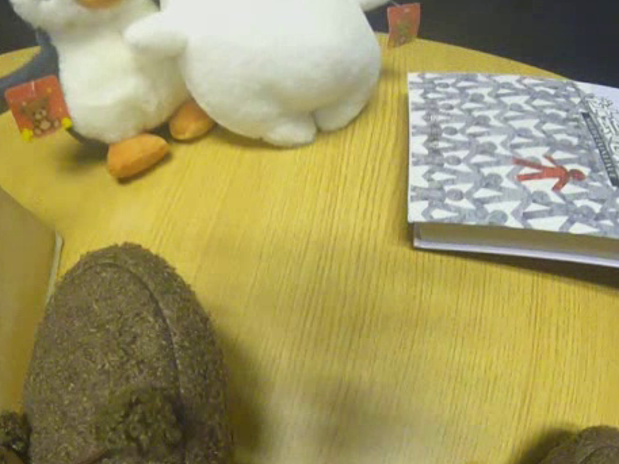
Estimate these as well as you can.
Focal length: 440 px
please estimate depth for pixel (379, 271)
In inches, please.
11.5 inches
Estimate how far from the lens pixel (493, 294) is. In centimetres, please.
28.2 centimetres
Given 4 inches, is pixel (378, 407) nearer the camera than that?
no
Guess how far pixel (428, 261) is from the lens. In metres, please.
0.295 metres
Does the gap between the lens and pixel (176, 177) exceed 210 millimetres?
yes
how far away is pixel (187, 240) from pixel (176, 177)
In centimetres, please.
6.9 centimetres
